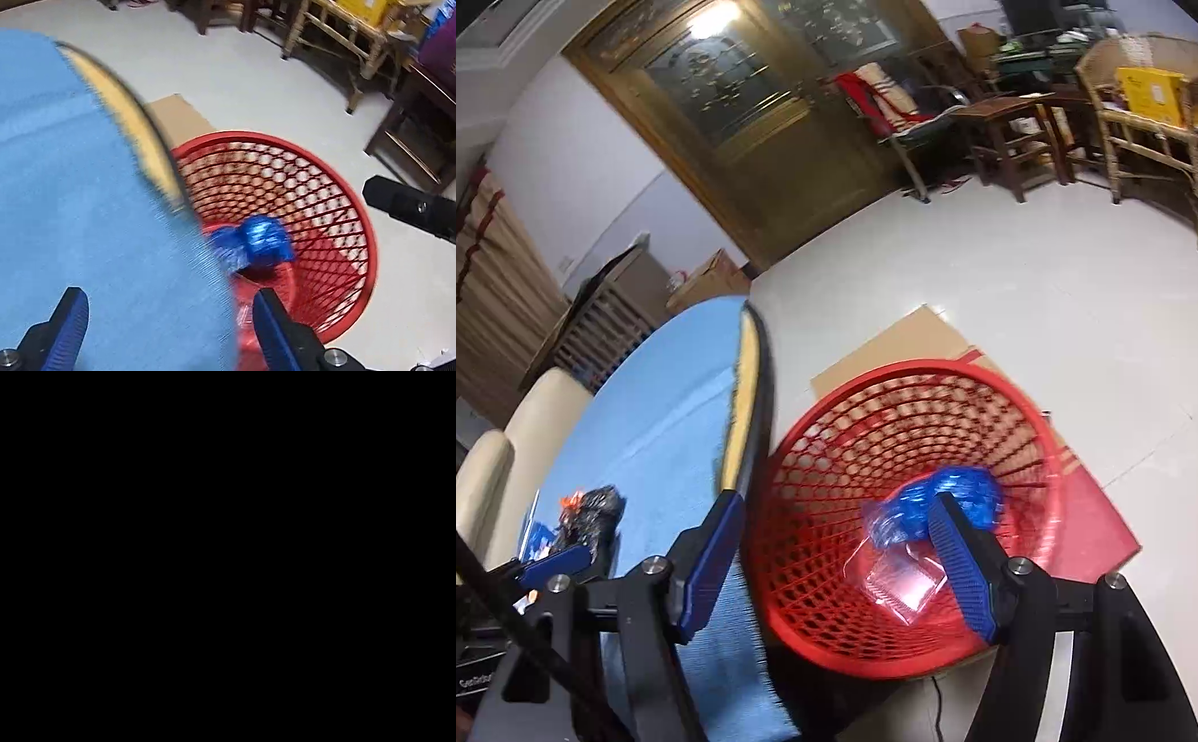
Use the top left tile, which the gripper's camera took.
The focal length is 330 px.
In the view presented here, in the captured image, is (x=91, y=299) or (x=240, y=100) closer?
(x=91, y=299)

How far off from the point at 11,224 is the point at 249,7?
77.98 inches

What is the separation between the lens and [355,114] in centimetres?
157.5

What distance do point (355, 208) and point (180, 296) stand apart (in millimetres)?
247

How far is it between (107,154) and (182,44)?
62.58 inches

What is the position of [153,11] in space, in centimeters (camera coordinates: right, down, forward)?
(-43.4, -114.8, 189.0)

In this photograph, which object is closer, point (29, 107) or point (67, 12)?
point (29, 107)

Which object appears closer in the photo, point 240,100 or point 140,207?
point 140,207

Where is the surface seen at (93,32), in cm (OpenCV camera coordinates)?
(-71.3, -87.8, 158.8)

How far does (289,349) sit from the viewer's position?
3.16 inches

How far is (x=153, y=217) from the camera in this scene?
203 millimetres

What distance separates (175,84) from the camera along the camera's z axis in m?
1.379

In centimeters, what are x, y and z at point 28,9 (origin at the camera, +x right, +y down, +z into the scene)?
(-131.2, -128.6, 174.1)

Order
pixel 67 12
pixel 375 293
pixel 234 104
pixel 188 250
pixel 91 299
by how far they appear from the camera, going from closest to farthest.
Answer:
pixel 91 299 < pixel 188 250 < pixel 375 293 < pixel 234 104 < pixel 67 12

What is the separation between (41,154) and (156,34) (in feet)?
5.575

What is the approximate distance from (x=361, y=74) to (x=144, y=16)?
1.305 metres

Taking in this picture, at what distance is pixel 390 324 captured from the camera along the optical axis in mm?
864

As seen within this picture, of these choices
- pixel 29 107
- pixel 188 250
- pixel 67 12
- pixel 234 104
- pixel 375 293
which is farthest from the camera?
pixel 67 12

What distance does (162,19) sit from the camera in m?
1.818

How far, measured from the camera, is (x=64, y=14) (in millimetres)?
1722

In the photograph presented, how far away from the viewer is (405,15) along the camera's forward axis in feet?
4.216

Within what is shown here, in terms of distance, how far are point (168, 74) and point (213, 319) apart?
1.399 metres

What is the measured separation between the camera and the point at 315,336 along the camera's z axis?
0.085 m
